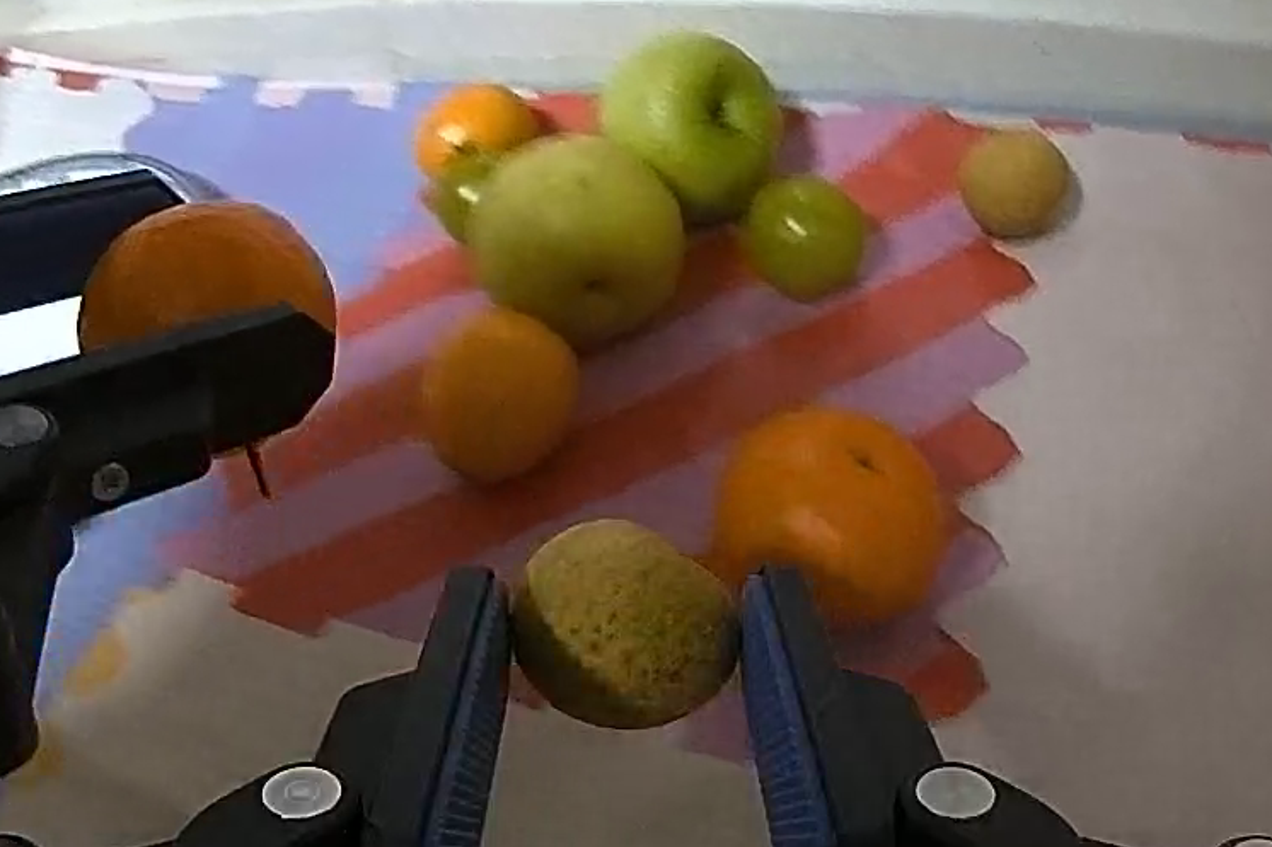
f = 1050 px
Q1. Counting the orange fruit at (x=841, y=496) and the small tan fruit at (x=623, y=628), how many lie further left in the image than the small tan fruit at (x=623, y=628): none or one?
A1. None

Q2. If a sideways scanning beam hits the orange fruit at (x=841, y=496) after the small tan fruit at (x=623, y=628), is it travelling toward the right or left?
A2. Right

